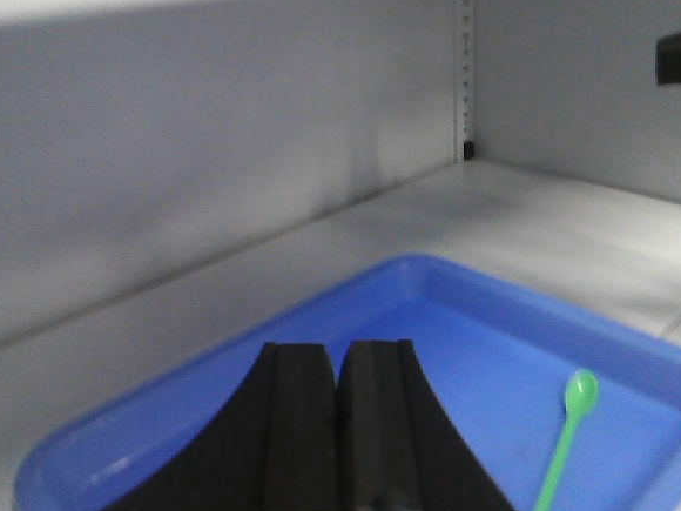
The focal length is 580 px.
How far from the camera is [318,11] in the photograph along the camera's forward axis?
22.35 inches

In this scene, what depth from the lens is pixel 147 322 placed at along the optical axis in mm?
489

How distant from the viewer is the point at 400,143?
0.70 metres

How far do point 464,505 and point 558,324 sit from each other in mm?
342

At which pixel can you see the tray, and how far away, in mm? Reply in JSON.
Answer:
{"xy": [467, 289], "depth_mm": 439}

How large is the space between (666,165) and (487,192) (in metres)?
0.18

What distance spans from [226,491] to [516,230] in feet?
1.77

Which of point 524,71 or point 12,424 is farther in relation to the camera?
point 524,71

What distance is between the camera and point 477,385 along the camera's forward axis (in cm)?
37.7

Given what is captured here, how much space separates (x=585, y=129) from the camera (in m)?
0.64

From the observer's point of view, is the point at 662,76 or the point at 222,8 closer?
the point at 662,76

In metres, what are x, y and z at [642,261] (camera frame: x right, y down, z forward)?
(0.258, 0.005, 0.501)

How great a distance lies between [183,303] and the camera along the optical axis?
0.51 meters

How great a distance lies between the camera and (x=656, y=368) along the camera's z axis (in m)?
0.34

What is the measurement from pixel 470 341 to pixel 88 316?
12.76 inches

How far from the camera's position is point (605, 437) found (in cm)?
33.0

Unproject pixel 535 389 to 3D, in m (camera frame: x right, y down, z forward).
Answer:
(0.122, 0.084, 0.368)
